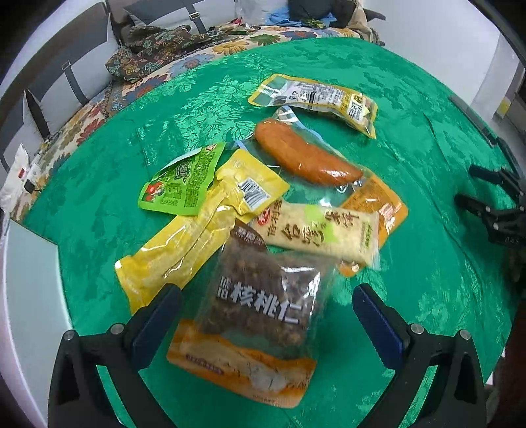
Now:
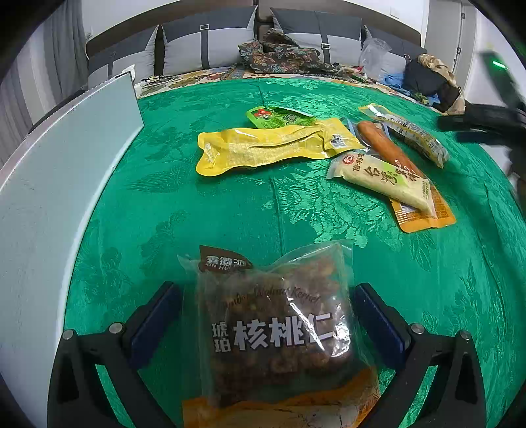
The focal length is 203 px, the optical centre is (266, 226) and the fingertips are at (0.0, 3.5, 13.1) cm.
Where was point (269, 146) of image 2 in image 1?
[181, 256]
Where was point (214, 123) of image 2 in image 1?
[111, 216]
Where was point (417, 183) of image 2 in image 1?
[353, 229]
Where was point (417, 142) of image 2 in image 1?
[334, 113]
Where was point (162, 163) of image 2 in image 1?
[100, 302]
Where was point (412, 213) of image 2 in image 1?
[349, 262]
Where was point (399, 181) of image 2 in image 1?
[327, 236]
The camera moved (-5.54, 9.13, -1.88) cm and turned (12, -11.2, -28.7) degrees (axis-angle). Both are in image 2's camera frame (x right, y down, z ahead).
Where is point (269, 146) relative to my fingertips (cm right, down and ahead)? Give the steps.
In image 1: (181, 256)
Lens distortion: small
Corrected for the turn = (181, 256) rotated by (-12, 11.2, 28.7) degrees = (207, 262)
Disparity in y = 262 - 146 = 116 px
Pixels from centre = 262 - 226 = 36 px
Depth = (focal length * move down - pixels from centre * move ahead) / disparity = (203 * 9.13 - 36 * (-1.88)) / 116 = (1853.39 - (-67.68)) / 116 = 1921.07 / 116 = 16.6 cm
Right of the camera ≈ 0.3 cm
Down from the camera ≈ -7.0 cm
From the fingertips = (right, down, depth) - fingertips = (0.3, -7.0, 16.6) - (0.0, 3.5, 13.1) = (0.3, -10.5, 3.5) cm
Between the fingers? no
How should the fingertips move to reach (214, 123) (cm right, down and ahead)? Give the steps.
In image 1: (111, 216)
Lens distortion: significant, but it mostly cancels in the depth
Corrected for the turn = (111, 216) rotated by (-12, 11.2, 28.7) degrees = (178, 201)
Disparity in y = 201 - 123 = 78 px
Pixels from centre = 201 - 226 = -25 px
Depth = (focal length * move down - pixels from centre * move ahead) / disparity = (203 * 9.13 - (-25) * (-1.88)) / 78 = (1853.39 - 47) / 78 = 1806.39 / 78 = 23.2 cm
Right of the camera ≈ -6.7 cm
Down from the camera ≈ -13.4 cm
From the fingertips = (right, down, depth) - fingertips = (-6.7, -13.4, 23.2) - (0.0, 3.5, 13.1) = (-6.7, -16.9, 10.1) cm
Between the fingers? no
